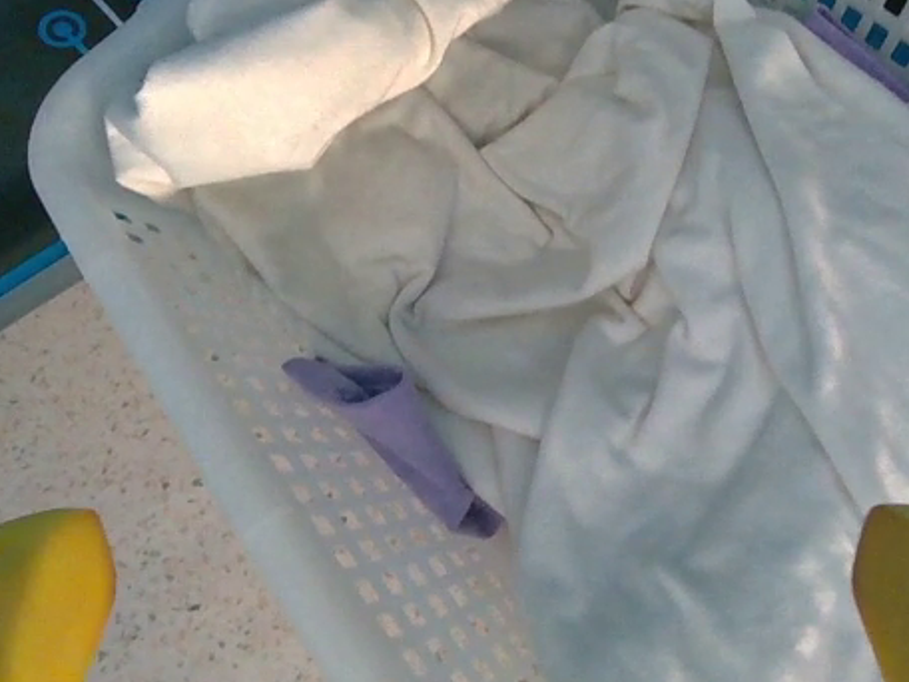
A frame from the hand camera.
How far away is the pale purple t-shirt at <397, 419> from the hand's fingertips? (Unit: inches) Roughly is fine. Just the number.
6
Are my finger tips less than 3 in off from the crumpled white t-shirt at <766, 314>? (yes/no)
no
How much does the wrist need to advance for the fingertips to be even with the basket at <130, 200>? (Unit: inches) Roughly is fine. Just the number.
6
